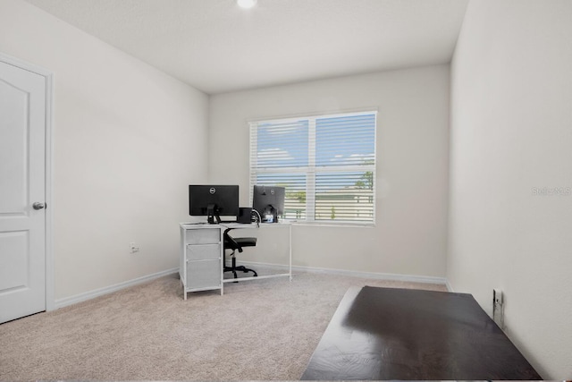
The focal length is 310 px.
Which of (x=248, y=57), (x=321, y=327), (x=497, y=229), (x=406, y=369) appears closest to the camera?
(x=406, y=369)

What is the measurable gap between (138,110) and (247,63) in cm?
156

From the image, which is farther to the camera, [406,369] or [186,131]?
[186,131]

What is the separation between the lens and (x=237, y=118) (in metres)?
5.30

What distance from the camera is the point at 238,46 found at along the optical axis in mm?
3746

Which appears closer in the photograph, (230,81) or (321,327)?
(321,327)

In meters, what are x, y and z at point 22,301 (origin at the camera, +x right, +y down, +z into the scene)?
(-2.44, 1.03, 2.91)

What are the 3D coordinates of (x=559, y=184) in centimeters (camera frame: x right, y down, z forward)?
(97, -2, 111)

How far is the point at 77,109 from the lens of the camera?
3.38m

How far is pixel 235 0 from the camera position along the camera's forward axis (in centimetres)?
285

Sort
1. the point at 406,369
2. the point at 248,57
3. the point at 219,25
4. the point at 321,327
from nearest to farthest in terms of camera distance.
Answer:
the point at 406,369
the point at 321,327
the point at 219,25
the point at 248,57

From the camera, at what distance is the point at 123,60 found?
3.92 m

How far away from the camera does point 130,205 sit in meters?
4.04

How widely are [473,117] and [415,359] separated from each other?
208 cm

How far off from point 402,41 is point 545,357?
133 inches

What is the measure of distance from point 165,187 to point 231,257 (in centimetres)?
151

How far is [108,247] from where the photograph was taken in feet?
12.3

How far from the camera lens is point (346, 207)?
4676mm

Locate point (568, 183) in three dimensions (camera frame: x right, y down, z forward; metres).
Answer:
(0.94, -0.02, 1.04)

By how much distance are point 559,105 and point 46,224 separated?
3.93 meters

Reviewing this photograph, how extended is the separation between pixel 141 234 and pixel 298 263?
2287 millimetres

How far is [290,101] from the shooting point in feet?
16.2

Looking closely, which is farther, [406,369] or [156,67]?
[156,67]
